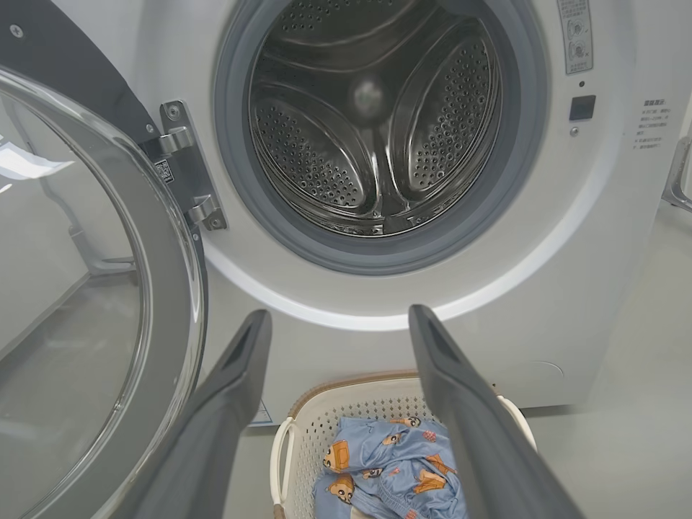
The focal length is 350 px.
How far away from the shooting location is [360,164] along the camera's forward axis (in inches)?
28.72

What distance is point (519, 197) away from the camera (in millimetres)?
417

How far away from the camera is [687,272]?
0.846 m

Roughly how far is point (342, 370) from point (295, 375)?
7.2 cm

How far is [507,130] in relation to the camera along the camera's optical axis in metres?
0.384

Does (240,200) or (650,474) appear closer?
(240,200)

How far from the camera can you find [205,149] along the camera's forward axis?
0.385m

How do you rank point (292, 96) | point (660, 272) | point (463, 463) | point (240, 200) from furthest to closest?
point (660, 272) → point (292, 96) → point (240, 200) → point (463, 463)

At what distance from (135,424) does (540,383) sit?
1.750ft

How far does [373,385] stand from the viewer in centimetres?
51.8

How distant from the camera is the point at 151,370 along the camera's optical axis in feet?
0.853

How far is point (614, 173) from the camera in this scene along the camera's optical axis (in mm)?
379

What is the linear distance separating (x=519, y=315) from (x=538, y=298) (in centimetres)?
3.2

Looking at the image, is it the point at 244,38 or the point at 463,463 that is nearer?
the point at 463,463

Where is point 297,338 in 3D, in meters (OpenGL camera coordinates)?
(-0.069, -0.111, -0.492)

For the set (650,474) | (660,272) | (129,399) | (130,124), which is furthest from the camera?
(660,272)

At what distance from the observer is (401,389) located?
52.2cm

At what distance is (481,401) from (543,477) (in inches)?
0.72

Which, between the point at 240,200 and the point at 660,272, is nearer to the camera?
the point at 240,200

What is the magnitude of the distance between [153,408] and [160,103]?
0.283 meters

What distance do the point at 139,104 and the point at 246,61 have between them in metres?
0.104

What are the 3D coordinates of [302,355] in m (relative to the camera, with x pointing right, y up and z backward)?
(-0.064, -0.138, -0.507)

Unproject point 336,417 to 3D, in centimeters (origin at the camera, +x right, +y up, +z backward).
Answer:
(-1.5, -24.2, -53.4)
